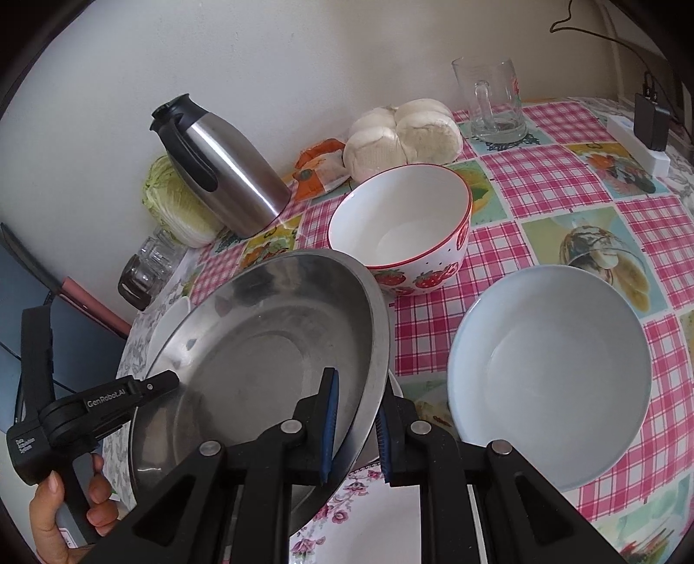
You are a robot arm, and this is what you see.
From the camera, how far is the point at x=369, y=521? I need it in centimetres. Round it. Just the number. 13
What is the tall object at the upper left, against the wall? A metal thermal jug with a black handle
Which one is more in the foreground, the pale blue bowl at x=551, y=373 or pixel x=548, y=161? pale blue bowl at x=551, y=373
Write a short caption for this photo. Gripper holding a metal basin over a cluttered table
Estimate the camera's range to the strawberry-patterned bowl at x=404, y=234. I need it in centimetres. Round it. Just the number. 25
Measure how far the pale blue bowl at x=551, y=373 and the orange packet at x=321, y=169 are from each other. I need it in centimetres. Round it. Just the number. 35
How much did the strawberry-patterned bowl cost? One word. Unknown
